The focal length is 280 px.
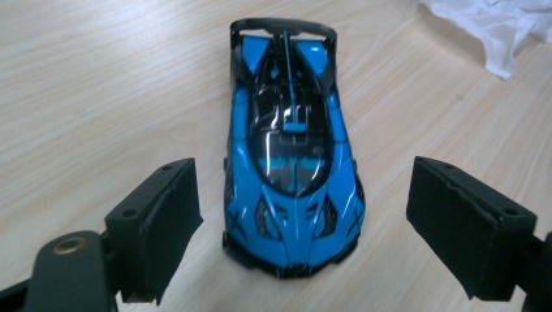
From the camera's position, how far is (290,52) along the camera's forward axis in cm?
16.9

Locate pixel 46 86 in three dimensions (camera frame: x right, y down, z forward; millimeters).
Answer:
(-141, -43, 172)

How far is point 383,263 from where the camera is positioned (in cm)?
14.4

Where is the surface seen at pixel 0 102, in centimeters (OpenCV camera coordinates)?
(-15.9, -3.1, 16.2)

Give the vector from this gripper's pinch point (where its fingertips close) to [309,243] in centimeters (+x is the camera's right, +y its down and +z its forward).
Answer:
(0.5, 3.2, 1.4)

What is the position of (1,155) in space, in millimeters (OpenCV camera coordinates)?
(-143, 0, 146)

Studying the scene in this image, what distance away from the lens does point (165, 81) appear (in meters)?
0.186

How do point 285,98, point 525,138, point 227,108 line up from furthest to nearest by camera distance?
point 525,138 → point 227,108 → point 285,98

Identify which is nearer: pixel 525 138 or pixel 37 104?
pixel 37 104

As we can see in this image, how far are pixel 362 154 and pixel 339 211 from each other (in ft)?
0.186

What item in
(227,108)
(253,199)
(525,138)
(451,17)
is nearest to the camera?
(253,199)

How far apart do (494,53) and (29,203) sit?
33.7 centimetres

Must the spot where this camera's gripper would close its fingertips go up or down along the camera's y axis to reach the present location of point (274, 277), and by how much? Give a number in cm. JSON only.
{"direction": "down", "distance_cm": 5.0}

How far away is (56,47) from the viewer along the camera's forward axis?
18.9cm

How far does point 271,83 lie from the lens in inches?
6.20

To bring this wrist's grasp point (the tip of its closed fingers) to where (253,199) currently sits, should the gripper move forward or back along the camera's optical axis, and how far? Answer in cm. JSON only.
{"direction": "forward", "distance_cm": 1.8}

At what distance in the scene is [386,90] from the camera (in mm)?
209

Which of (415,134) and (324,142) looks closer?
(324,142)

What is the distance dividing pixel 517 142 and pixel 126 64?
27.8cm

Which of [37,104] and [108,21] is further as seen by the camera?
[108,21]

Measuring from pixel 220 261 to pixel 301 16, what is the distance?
20.8 cm

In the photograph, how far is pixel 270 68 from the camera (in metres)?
0.163

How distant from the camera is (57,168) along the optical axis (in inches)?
5.78

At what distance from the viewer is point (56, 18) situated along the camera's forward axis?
0.202 metres

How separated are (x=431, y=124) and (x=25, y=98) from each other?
0.852ft

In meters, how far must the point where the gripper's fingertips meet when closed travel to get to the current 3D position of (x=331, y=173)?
0.032

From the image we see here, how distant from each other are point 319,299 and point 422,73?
189mm
